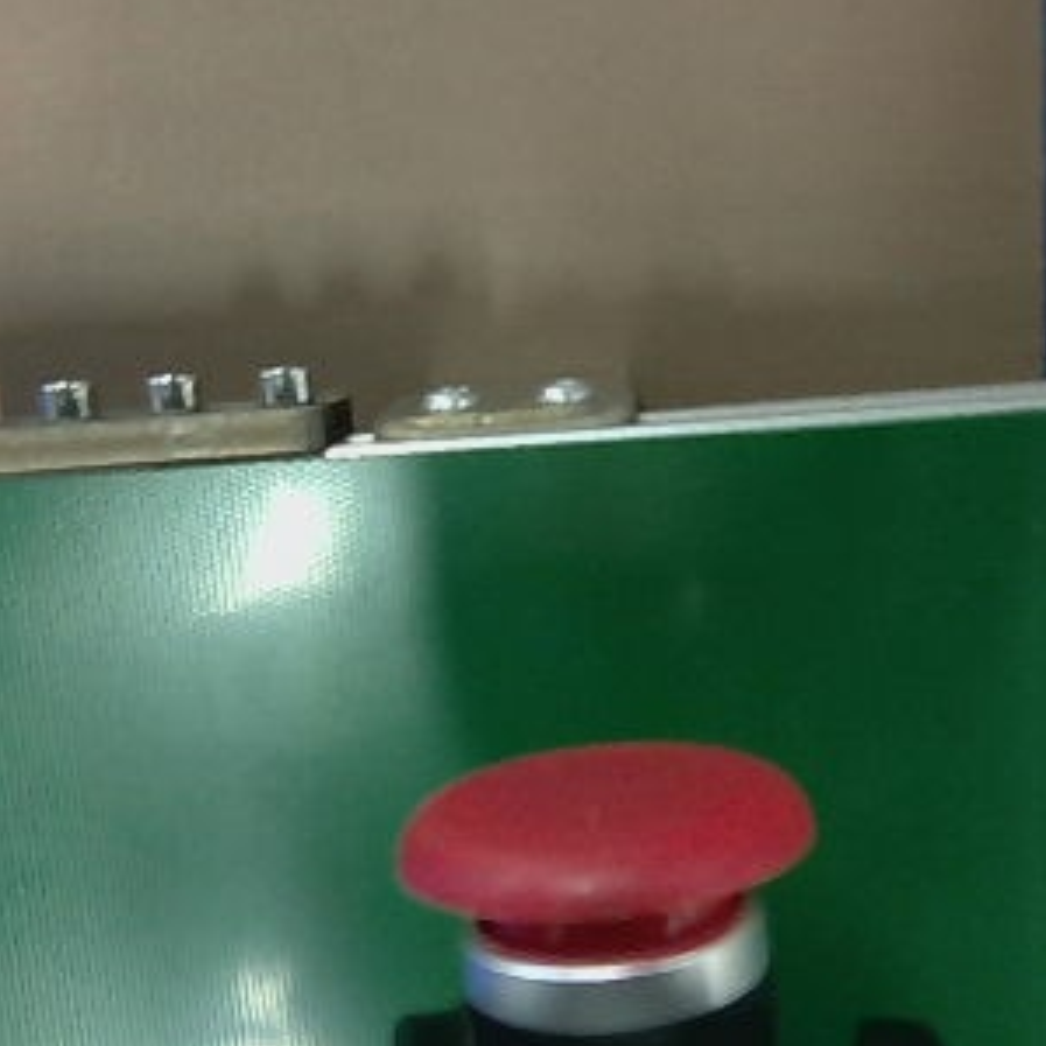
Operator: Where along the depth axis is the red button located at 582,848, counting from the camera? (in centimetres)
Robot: about 15.7cm
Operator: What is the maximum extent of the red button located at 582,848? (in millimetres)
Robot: about 41mm
